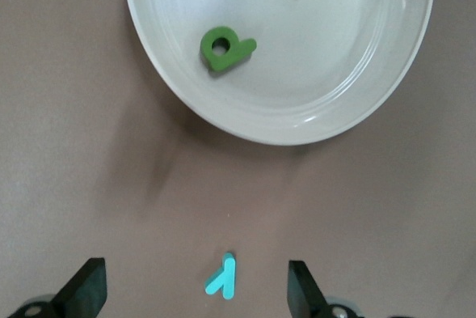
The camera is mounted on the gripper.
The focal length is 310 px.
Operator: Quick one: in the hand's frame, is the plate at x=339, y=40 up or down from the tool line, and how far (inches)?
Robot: The gripper should go 5.2 in up.
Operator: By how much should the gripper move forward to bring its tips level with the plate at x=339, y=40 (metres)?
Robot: 0.070 m forward.
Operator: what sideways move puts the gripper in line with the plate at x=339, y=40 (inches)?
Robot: Around 3.8 in to the right.
